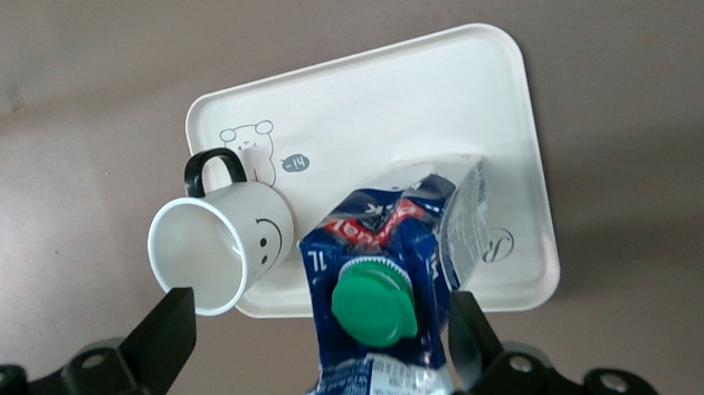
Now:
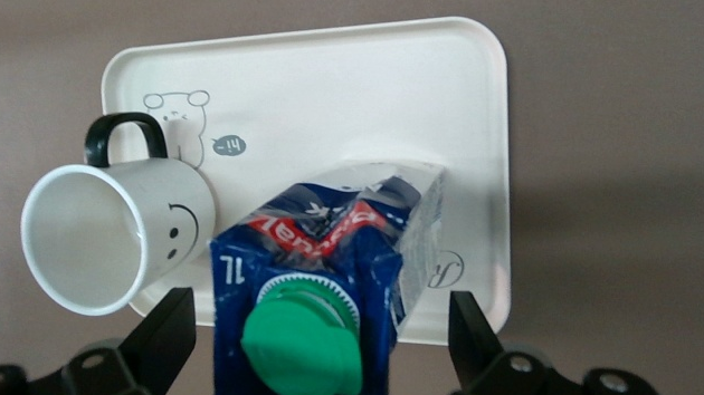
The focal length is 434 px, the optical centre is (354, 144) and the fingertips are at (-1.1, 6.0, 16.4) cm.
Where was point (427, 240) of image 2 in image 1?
[474, 221]
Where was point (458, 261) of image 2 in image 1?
[508, 236]
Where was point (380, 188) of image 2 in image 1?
[420, 185]
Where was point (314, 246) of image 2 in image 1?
[374, 237]
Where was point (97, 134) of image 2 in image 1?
[192, 171]
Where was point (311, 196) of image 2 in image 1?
[367, 199]
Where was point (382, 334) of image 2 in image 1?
[428, 293]
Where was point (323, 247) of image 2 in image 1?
[380, 237]
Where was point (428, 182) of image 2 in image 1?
[464, 173]
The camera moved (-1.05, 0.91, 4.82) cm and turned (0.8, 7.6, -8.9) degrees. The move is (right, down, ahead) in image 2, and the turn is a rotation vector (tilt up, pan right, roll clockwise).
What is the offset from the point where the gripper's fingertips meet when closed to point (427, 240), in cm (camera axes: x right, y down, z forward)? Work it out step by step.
In image 1: (474, 221)
Lens distortion: small
With the camera's turn undone = (474, 221) rotated by (-0.8, -7.6, 8.9) degrees = (401, 238)
Shift in x = 401 - 427 = -26 px
Pixels from centre = 401 - 354 = 47 px
Depth = (focal length * move right - pixels from centre * move ahead) / shift = (434 * (-1.05) - 47 * 4.82) / (-26) = (-455.7 - 226.54) / (-26) = -682.24 / (-26) = 26.2 cm
Right of the camera = (x - centre x) * depth / focal length = (427 - 354) * 26.2 / 434 = 4.4 cm
Down from the camera = (y - centre y) * depth / focal length = (240 - 144) * 26.2 / 434 = 5.8 cm
From the fingertips = (right, down, depth) - fingertips = (4.4, 5.8, 26.2) - (-1.1, 6.0, 16.4) = (5.5, -0.2, 9.8) cm
Between the fingers? no
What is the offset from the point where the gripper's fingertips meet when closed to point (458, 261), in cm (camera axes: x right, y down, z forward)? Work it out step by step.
In image 1: (508, 236)
Lens distortion: small
With the camera's turn undone = (508, 236) rotated by (-0.8, -7.6, 8.9) degrees = (431, 257)
Shift in x = 431 - 458 = -27 px
Pixels from centre = 431 - 354 = 77 px
Depth = (focal length * move right - pixels from centre * move ahead) / shift = (434 * (-1.05) - 77 * 4.82) / (-27) = (-455.7 - 371.14) / (-27) = -826.84 / (-27) = 30.6 cm
Right of the camera = (x - centre x) * depth / focal length = (458 - 354) * 30.6 / 434 = 7.3 cm
Down from the camera = (y - centre y) * depth / focal length = (261 - 144) * 30.6 / 434 = 8.2 cm
From the fingertips = (right, down, depth) - fingertips = (7.3, 8.2, 30.6) - (-1.1, 6.0, 16.4) = (8.4, 2.2, 14.2) cm
Between the fingers? no
